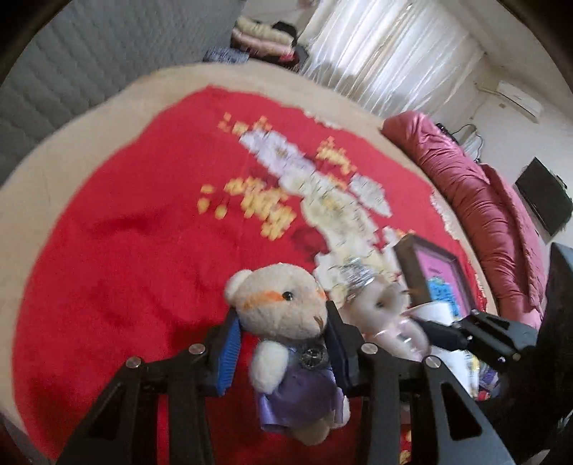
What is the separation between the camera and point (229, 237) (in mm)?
216

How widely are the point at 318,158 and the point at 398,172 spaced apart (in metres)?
0.343

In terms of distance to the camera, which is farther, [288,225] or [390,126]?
[390,126]

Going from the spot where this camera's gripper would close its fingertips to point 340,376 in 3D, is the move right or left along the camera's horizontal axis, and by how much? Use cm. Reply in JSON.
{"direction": "right", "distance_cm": 2.2}

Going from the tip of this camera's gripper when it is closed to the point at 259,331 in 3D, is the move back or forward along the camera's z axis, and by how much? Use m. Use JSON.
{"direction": "back", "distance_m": 0.029}

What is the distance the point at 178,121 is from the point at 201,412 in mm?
402

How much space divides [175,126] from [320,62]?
2.584m

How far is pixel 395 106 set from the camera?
218.9 cm

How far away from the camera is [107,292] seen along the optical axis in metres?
0.131

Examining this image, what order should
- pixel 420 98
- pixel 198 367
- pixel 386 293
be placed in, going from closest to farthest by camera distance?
1. pixel 198 367
2. pixel 386 293
3. pixel 420 98

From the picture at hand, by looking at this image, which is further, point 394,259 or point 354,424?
point 394,259

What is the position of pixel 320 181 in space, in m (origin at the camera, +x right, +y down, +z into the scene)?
(0.064, -0.121, 0.373)

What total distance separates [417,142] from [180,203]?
114.1cm

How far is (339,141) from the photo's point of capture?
515 millimetres

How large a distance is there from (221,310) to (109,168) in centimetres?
21.7

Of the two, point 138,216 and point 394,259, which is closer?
point 138,216

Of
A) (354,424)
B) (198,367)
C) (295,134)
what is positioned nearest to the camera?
(198,367)

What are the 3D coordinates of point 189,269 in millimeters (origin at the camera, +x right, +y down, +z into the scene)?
(-83, 17, 179)

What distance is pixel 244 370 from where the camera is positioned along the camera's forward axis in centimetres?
14.9

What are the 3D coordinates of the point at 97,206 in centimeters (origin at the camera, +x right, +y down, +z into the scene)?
(-19.1, -4.5, 16.2)

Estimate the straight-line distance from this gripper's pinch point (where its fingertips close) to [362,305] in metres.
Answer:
0.050

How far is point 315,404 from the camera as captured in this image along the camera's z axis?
3.41 inches

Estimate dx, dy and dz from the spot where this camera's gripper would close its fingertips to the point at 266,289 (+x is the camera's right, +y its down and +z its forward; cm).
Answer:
(-0.8, -1.5, -2.4)

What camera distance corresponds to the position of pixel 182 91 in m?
0.394

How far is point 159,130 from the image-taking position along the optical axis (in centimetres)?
26.4

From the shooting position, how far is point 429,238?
462 mm

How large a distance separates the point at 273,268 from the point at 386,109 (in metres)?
3.153
